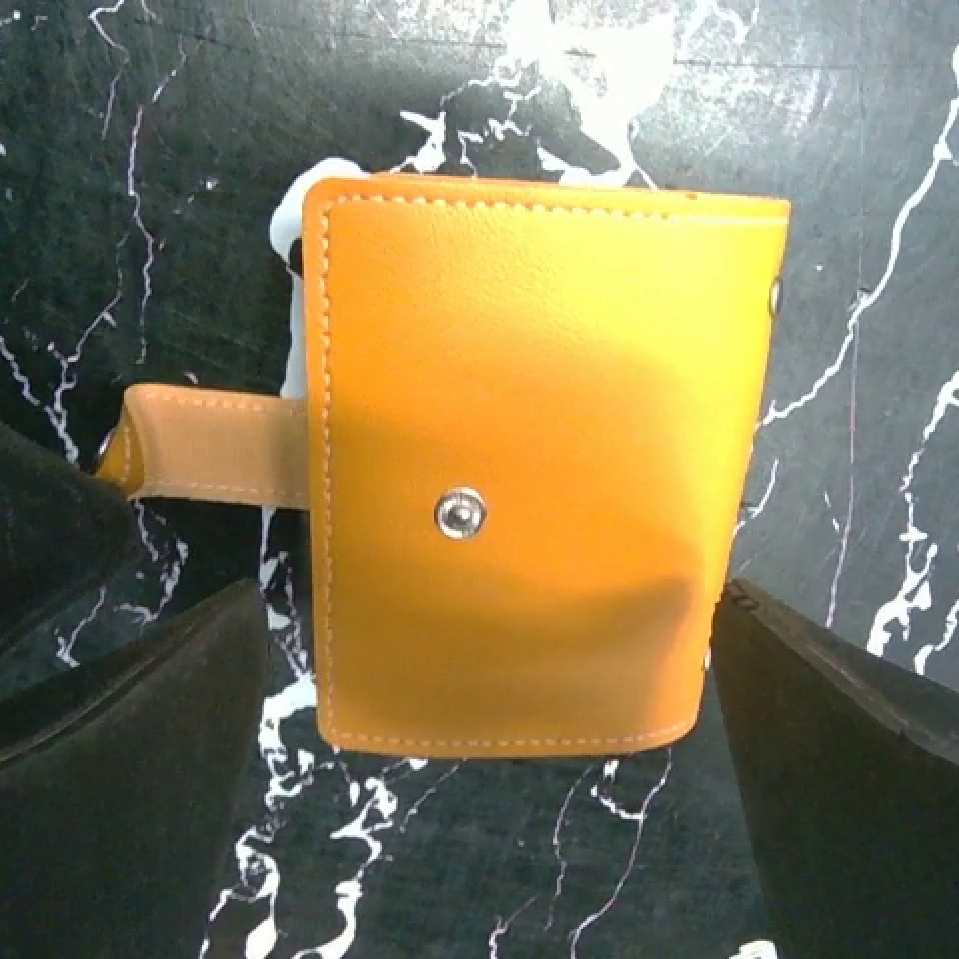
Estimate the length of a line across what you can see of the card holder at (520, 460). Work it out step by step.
True size ≈ 11.2 cm
Edge pixels: (106, 442), (744, 489)
Size in pixels = √((744 − 106)² + (489 − 442)²) = 640 px
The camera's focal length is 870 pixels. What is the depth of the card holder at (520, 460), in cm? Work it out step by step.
Depth = focal length × true size / size in pixels = 870 × 11.2 / 640 = 15.2 cm
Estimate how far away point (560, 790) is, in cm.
20.0
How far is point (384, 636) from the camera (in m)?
0.153
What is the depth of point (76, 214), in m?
0.142
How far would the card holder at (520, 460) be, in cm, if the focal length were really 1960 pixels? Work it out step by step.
Depth = focal length × true size / size in pixels = 1960 × 11.2 / 640 = 34.3 cm
